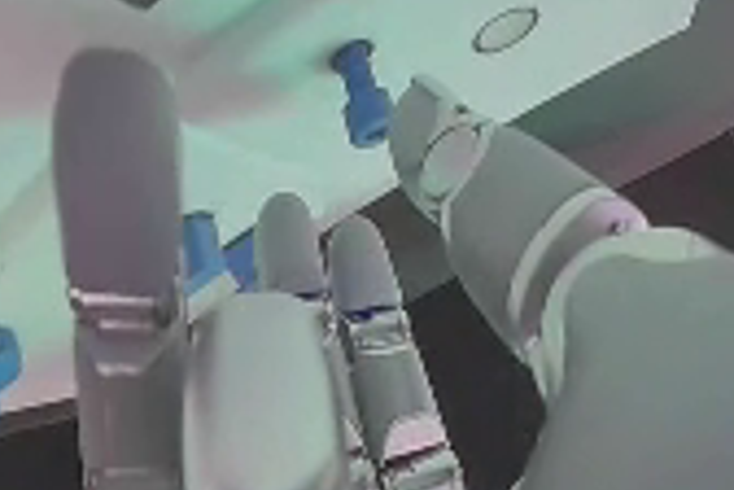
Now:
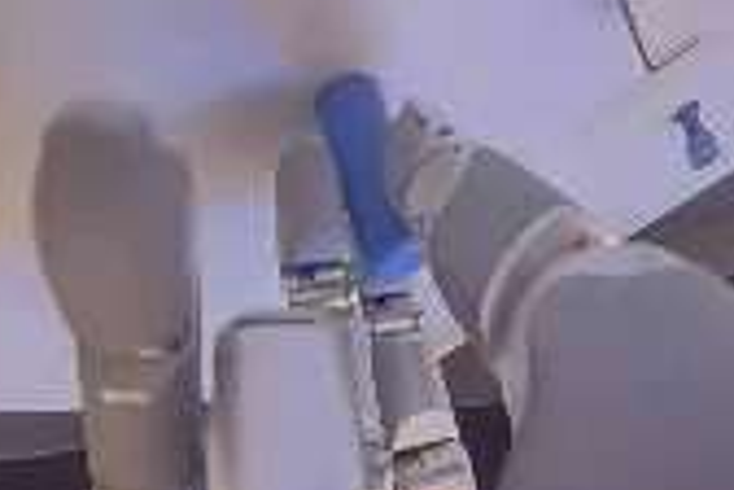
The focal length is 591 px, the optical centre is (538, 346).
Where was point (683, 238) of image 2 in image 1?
hidden
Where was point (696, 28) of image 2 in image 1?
out of view
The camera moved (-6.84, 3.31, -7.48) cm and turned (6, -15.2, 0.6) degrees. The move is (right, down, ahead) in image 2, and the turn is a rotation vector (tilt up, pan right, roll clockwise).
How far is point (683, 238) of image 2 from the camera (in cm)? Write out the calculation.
In image 1: hidden, so can't triangulate
Depth by eye ~ 46.0 cm
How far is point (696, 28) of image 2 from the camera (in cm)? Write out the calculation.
In image 1: out of view, so can't triangulate
Depth by eye ~ 15.4 cm
